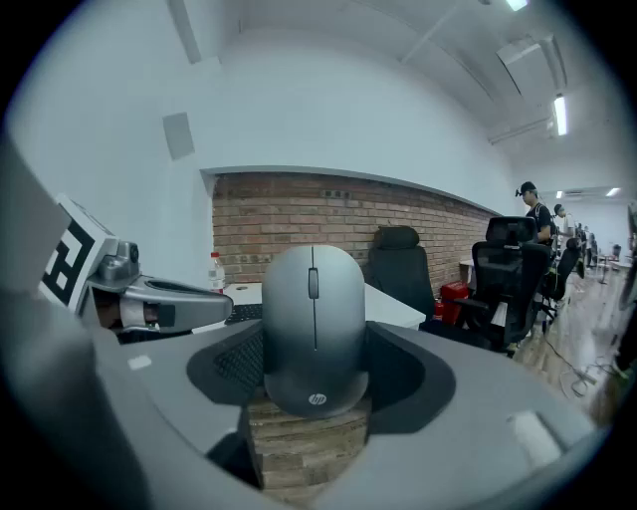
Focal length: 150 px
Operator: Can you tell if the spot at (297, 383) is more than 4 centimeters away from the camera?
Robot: Yes.
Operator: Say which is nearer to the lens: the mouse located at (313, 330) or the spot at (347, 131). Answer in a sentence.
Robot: The mouse located at (313, 330) is in front.
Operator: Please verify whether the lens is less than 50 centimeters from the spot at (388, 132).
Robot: No.
